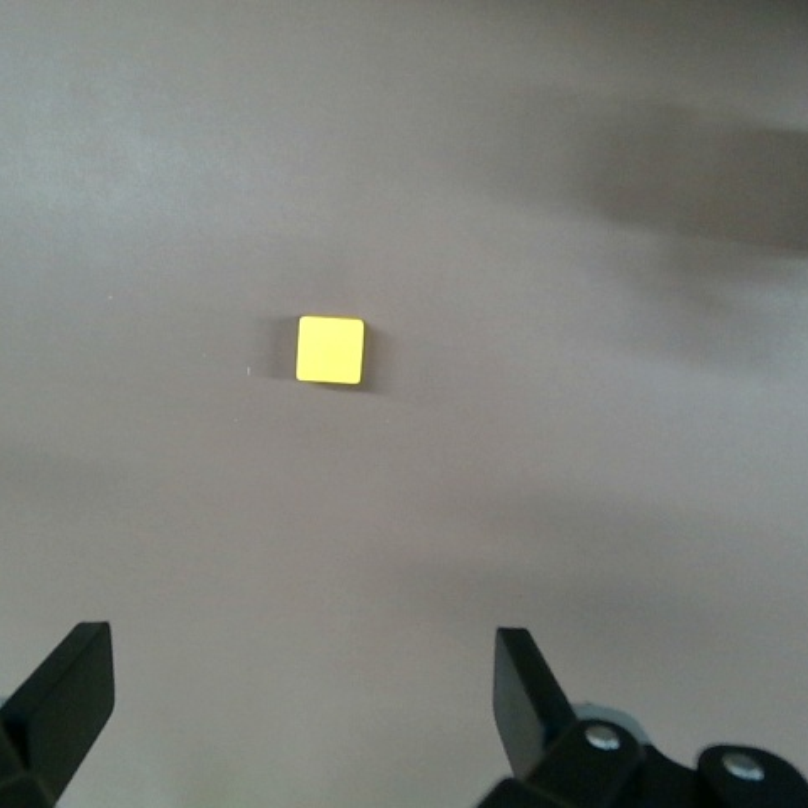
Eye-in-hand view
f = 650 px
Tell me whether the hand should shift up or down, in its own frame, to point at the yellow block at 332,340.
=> up
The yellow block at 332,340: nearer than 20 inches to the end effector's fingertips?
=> yes
